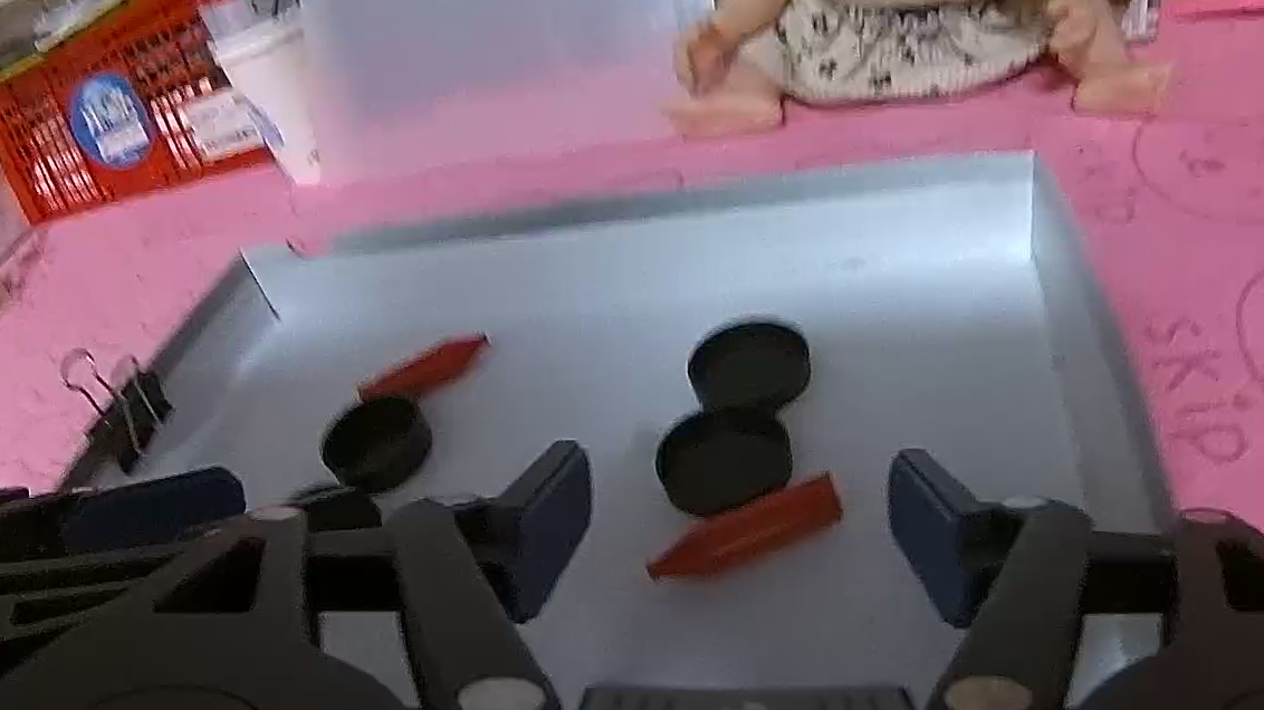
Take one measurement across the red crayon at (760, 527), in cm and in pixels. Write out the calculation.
Actual span ≈ 4.6 cm
Edges: (649, 575), (838, 495)
Apparent span = √((838 - 649)² + (575 - 495)²) = 205 px
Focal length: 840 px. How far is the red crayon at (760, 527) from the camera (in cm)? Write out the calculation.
Distance from the camera = focal length × actual span / apparent span = 840 × 4.6 / 205 = 18.8 cm
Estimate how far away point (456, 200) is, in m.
0.371
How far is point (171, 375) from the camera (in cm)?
24.6
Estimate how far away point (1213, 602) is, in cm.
6.4
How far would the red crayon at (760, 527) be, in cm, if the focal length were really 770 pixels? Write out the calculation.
Distance from the camera = focal length × actual span / apparent span = 770 × 4.6 / 205 = 17.3 cm
